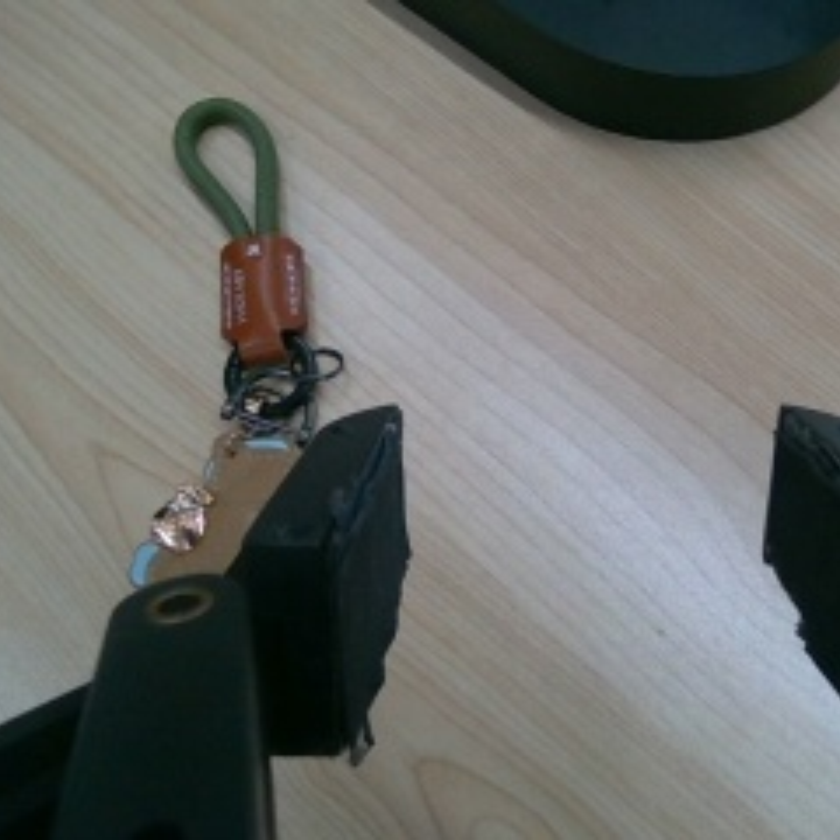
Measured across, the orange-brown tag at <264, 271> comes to 25 mm.
